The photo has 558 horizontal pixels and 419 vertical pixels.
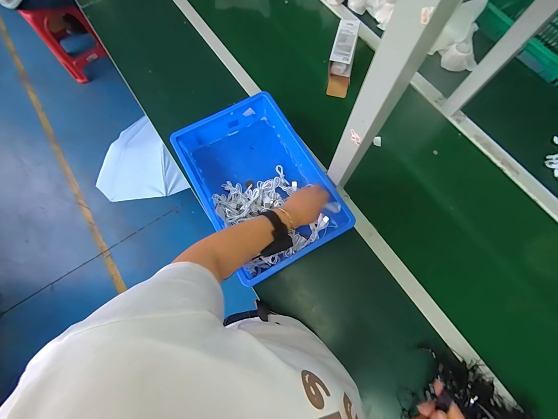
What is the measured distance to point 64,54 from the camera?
66.93 inches

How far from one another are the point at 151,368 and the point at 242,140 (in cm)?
63.7

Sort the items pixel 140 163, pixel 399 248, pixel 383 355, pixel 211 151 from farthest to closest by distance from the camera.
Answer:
pixel 140 163
pixel 399 248
pixel 211 151
pixel 383 355

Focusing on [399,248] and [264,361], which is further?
[399,248]

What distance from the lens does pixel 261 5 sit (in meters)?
0.944

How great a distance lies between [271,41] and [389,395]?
4.168 feet

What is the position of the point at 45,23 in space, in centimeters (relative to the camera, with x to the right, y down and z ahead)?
(-142.5, -113.0, 145.4)

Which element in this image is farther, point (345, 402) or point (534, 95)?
point (534, 95)

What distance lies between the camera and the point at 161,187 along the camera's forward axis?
0.839m

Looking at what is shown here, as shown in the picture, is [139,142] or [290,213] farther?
[139,142]

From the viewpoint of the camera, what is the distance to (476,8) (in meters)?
0.758

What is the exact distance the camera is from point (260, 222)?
43.2cm

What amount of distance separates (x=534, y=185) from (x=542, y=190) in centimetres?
2.1

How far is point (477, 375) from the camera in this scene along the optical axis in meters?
0.516

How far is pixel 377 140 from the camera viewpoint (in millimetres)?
692

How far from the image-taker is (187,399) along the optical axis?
14.7 centimetres

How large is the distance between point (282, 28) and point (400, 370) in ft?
4.053

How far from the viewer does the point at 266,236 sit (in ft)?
1.446

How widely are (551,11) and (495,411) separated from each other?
0.783 m

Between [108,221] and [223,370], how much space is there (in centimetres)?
169.5

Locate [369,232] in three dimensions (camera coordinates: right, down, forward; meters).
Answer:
(0.234, 0.060, 0.618)

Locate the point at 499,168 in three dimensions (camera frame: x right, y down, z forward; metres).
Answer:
(0.620, -0.116, 0.675)

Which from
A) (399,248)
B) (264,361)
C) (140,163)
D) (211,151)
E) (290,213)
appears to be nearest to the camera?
(264,361)
